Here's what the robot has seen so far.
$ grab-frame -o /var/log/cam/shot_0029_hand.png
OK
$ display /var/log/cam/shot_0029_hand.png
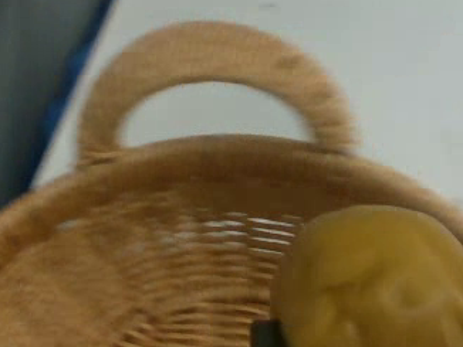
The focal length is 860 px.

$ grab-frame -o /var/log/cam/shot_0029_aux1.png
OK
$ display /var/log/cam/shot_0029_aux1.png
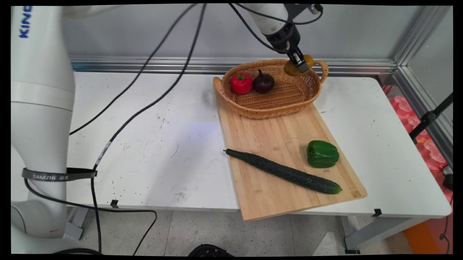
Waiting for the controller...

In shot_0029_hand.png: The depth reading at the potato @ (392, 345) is 150 millimetres.
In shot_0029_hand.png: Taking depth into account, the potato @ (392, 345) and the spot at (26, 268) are 236 millimetres apart.
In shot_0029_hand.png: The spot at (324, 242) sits 168 millimetres from the camera.
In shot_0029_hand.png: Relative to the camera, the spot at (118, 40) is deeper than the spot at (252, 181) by 139 millimetres.
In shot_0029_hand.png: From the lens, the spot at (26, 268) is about 357 millimetres away.
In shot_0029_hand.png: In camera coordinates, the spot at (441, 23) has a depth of 442 millimetres.
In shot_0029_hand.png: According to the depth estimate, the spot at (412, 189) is 321 millimetres from the camera.
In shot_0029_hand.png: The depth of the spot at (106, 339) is 371 millimetres.
